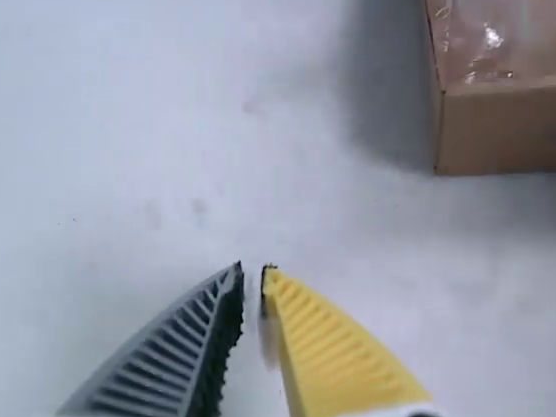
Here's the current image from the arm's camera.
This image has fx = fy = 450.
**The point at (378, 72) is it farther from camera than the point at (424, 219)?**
Yes.

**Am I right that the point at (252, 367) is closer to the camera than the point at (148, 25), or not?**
Yes.

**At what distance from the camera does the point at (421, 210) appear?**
Approx. 172 mm.

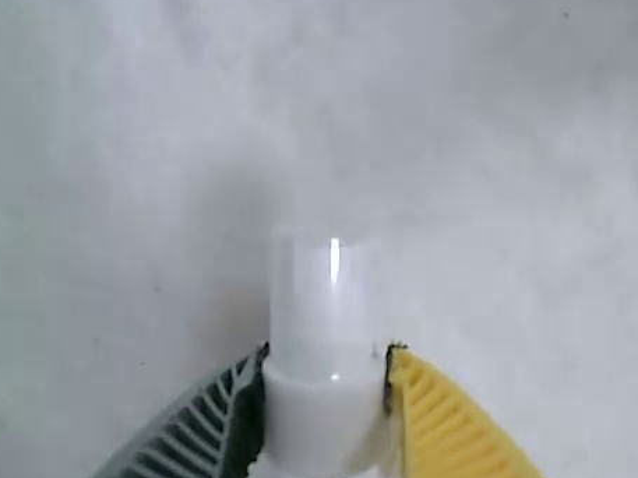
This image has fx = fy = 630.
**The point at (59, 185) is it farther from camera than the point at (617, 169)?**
Yes.

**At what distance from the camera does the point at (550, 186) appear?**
Approx. 133 mm.

